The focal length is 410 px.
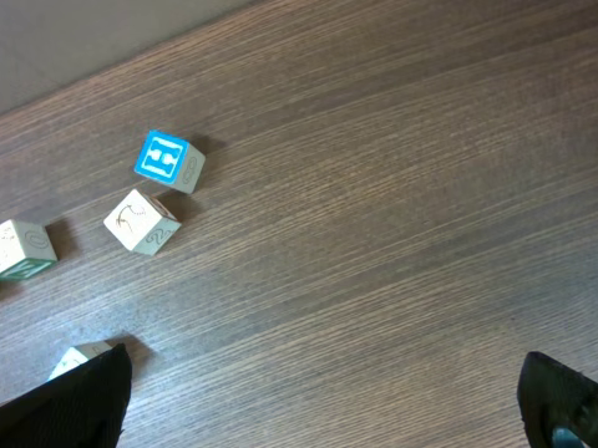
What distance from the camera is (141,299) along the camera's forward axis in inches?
11.43

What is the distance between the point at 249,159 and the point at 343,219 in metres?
0.081

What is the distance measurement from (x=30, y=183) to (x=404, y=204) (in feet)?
0.924

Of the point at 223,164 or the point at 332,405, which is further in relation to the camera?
the point at 223,164

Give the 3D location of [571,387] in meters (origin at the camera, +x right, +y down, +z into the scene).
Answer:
(0.052, 0.031, 0.073)

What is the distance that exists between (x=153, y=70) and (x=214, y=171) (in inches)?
3.91

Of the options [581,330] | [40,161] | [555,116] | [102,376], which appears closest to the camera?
[102,376]

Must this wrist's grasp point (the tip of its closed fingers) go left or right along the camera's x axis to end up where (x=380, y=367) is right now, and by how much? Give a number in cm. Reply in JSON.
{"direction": "right", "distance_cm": 4.7}

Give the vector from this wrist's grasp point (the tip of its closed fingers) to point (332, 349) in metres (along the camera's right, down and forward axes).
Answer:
(0.016, 0.047, 0.169)

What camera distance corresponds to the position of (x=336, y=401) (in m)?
0.257

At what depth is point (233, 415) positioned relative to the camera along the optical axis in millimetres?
267

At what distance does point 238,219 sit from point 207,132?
0.071 m

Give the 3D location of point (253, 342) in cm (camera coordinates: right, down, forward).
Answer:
(-3.0, 7.9, 27.2)

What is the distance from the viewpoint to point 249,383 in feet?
0.880

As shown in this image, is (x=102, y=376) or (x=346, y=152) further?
(x=346, y=152)

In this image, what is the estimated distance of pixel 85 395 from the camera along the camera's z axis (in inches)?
3.16

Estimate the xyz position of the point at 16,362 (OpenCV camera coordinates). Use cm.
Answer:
(-19.9, 9.8, 29.7)

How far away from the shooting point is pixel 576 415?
0.232ft

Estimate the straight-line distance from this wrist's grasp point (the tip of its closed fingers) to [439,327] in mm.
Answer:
184

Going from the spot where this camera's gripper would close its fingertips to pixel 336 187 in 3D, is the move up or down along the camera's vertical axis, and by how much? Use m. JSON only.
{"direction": "up", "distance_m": 0.060}

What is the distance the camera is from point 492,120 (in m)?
0.271

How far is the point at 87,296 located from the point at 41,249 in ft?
0.149

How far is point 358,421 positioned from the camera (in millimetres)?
253

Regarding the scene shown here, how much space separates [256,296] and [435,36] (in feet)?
0.746

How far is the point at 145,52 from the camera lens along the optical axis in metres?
0.325

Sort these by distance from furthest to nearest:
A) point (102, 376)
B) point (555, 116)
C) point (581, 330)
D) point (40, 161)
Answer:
1. point (40, 161)
2. point (555, 116)
3. point (581, 330)
4. point (102, 376)

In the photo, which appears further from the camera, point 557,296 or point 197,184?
point 197,184
